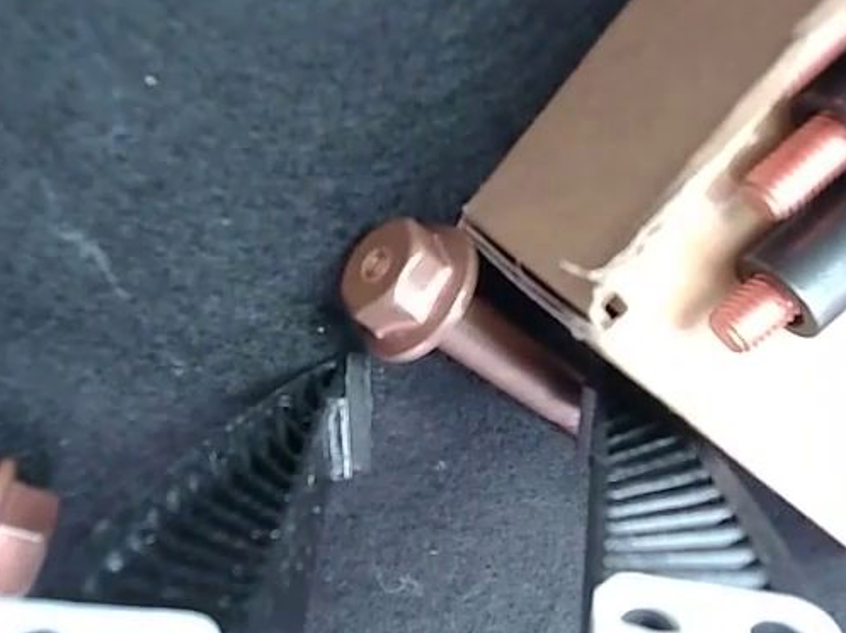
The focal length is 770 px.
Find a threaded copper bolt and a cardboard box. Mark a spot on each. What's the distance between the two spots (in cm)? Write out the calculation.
Threaded copper bolt: at (758, 308), depth ≈ 13.4 cm
Cardboard box: at (645, 189), depth ≈ 9.7 cm
Difference across the image ≈ 3.4 cm
Depth difference = 13.4 - 9.7 = 3.7 cm
Total distance = √(difference across the image² + depth difference²) = √(3.4² + 3.7²) = 5.0 cm
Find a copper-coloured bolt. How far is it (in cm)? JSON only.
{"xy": [823, 147], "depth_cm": 12.5}
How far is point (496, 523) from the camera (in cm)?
15.2
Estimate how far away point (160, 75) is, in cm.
10.2
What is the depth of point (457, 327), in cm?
11.6
